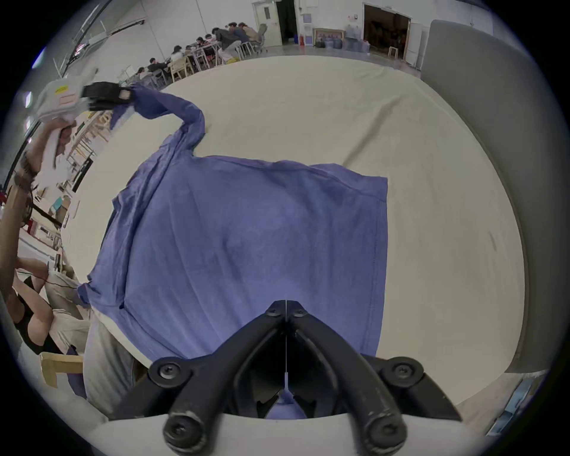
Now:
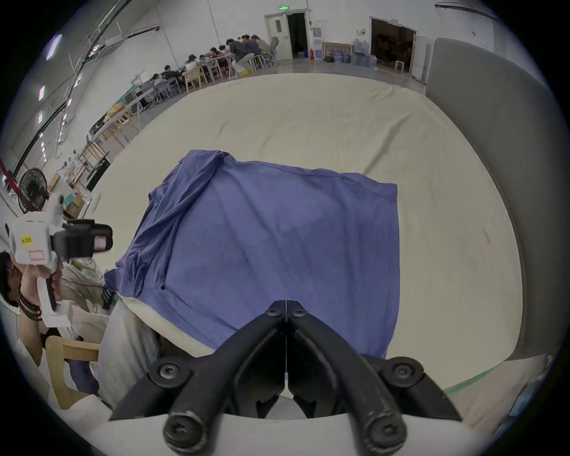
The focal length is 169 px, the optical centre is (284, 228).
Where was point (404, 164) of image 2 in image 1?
[397, 152]
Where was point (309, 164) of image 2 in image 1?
[274, 154]
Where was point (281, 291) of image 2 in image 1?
[229, 321]
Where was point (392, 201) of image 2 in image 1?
[380, 200]
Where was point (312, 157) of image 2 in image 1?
[279, 146]
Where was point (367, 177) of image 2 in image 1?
[348, 169]
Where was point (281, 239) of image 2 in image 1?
[230, 257]
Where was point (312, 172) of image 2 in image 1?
[274, 165]
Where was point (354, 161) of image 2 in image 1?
[333, 148]
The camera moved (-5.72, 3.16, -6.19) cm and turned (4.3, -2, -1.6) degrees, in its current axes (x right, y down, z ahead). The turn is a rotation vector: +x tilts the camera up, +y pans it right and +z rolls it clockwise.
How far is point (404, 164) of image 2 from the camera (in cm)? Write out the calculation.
Match in image 1: (397, 152)
Lens distortion: too large to triangulate
Depth by eye ~ 32.2 cm
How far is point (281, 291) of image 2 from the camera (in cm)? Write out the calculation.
Match in image 1: (229, 321)
Lens distortion: too large to triangulate
Depth by eye ~ 22.7 cm
